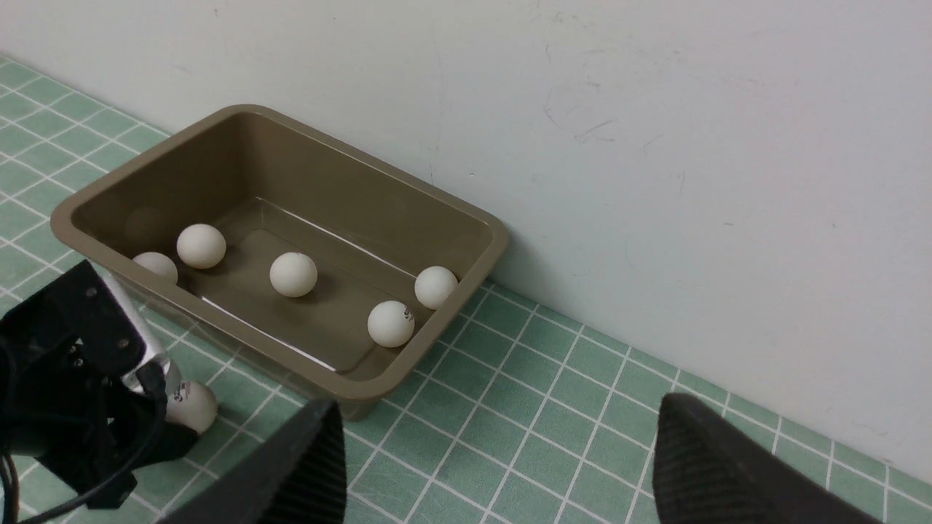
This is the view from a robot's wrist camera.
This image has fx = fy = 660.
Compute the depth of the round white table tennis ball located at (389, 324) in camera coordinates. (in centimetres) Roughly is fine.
~55 centimeters
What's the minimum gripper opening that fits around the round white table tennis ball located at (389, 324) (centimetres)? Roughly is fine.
~4 centimeters
